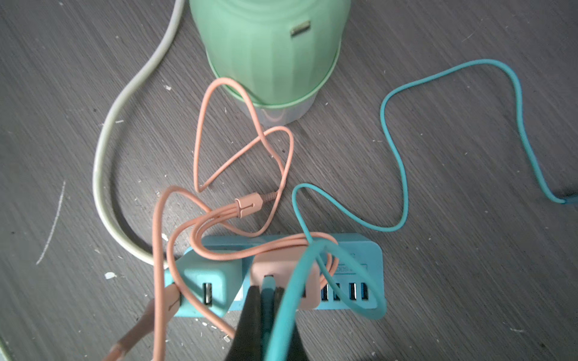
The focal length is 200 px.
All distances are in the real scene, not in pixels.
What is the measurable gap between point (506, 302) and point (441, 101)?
178mm

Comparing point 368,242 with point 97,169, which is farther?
point 97,169

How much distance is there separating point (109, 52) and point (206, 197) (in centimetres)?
16.6

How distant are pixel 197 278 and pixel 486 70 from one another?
0.964 feet

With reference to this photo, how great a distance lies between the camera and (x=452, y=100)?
0.624 ft

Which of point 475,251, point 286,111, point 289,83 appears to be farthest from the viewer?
point 475,251

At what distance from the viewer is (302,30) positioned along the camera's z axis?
0.09 m

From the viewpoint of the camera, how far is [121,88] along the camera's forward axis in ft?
0.65

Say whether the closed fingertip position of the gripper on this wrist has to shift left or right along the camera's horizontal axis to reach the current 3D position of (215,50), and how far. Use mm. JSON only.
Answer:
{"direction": "left", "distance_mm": 32}

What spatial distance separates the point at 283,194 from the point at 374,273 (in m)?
0.09

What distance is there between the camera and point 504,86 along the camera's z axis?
190mm

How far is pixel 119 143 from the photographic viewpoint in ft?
0.64

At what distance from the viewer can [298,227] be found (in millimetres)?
187

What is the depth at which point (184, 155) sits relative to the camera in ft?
0.63

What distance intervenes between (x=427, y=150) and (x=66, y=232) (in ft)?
1.15

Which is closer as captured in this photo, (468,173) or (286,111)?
(286,111)

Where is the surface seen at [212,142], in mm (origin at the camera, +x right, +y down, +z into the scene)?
(-63, -35, 193)

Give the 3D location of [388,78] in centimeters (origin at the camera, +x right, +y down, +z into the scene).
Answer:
(10.5, -9.2, 19.2)

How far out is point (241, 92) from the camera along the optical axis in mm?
113

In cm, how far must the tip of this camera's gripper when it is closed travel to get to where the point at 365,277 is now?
8.0

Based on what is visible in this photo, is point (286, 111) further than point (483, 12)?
No

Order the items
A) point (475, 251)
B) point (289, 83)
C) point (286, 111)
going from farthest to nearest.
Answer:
point (475, 251)
point (286, 111)
point (289, 83)

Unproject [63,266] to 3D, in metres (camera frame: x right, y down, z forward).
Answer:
(-0.204, 0.075, 0.192)

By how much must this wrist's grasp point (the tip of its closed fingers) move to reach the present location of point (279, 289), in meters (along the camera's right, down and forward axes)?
(0.000, -0.006, -0.005)

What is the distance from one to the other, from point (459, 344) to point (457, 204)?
116mm

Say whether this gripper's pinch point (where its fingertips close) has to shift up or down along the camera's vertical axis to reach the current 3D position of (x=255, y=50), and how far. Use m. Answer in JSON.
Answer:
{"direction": "up", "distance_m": 0.106}

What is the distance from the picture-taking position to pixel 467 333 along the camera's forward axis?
0.18 m
